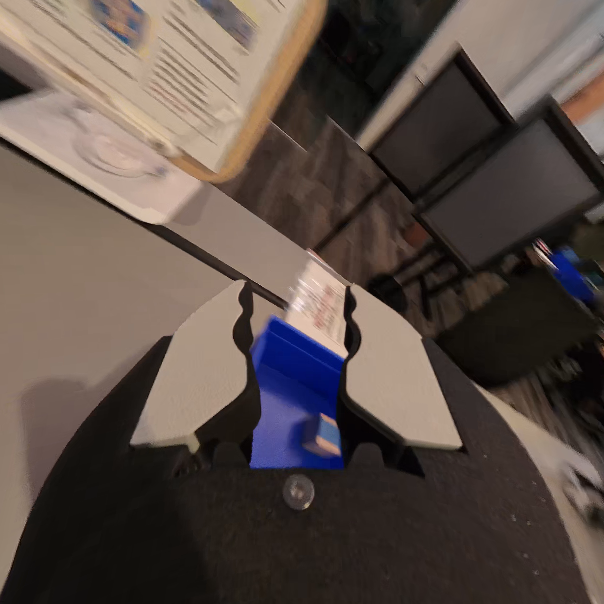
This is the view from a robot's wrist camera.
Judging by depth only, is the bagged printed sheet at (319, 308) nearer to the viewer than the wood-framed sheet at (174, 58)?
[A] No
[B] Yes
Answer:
[A] No
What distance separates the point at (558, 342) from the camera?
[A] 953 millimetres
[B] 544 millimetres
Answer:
[A] 953 millimetres
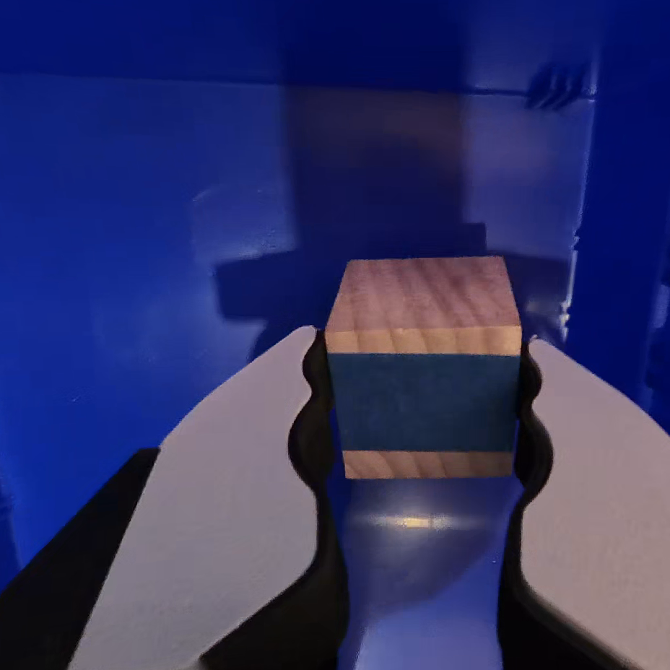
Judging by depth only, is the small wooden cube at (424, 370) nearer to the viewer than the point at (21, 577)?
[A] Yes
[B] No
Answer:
[B] No
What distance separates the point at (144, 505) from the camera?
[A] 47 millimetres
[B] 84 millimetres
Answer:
[B] 84 millimetres
